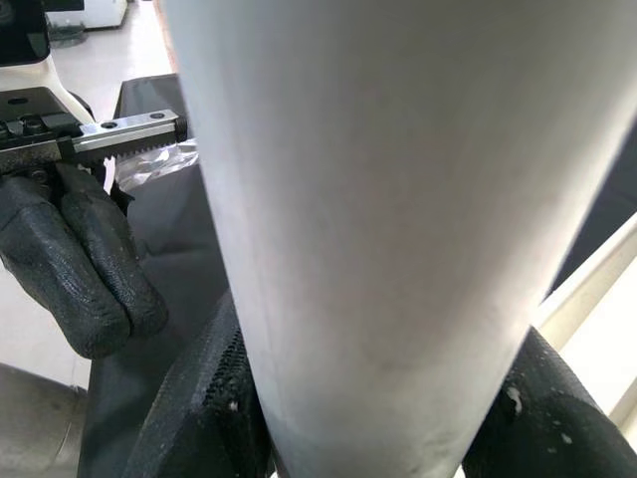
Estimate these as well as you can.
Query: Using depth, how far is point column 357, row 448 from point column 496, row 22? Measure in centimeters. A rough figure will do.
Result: Best guess: 6 cm.
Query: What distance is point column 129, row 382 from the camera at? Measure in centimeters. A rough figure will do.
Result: 23 cm from the camera.
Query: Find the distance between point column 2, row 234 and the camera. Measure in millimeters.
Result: It's about 124 mm away.
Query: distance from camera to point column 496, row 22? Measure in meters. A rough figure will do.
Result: Around 0.04 m.
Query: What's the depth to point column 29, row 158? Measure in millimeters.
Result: It's 140 mm away.
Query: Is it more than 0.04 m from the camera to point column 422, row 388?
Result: yes
